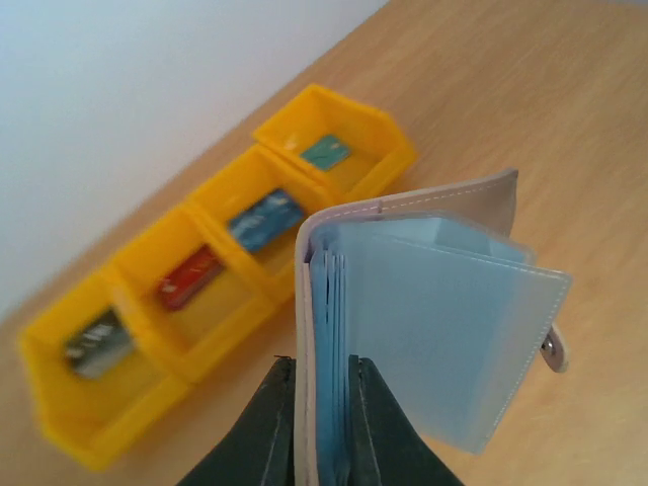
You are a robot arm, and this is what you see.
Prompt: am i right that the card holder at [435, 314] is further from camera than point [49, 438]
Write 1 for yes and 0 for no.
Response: 0

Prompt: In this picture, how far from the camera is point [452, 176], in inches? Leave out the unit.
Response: 19.8

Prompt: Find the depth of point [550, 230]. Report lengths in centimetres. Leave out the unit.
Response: 42.8

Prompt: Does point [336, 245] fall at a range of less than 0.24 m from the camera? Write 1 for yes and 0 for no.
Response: 1

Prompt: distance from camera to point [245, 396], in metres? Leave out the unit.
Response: 0.415

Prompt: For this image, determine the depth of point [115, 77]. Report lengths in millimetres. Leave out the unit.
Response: 514

